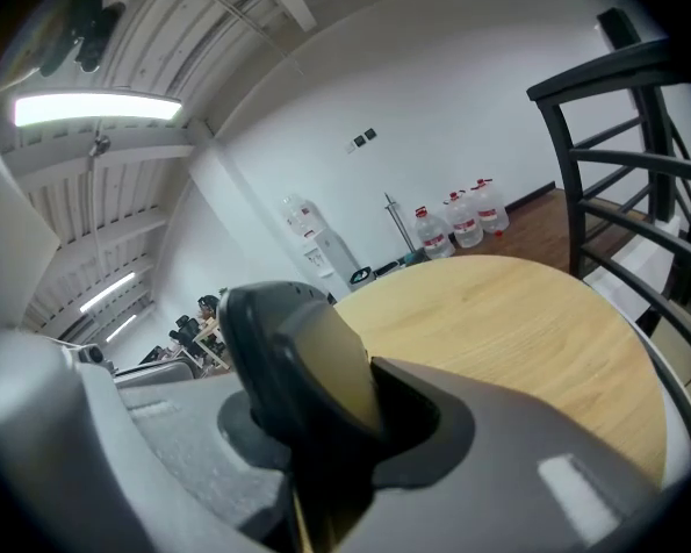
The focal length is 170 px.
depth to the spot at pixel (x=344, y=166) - 1.5 m
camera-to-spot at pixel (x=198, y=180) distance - 1.6 m
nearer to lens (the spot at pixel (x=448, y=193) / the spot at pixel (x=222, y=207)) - The spot at pixel (x=448, y=193)
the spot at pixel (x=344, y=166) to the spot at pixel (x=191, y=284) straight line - 3.5 m
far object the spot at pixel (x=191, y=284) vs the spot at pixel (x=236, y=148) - The spot at pixel (x=191, y=284)
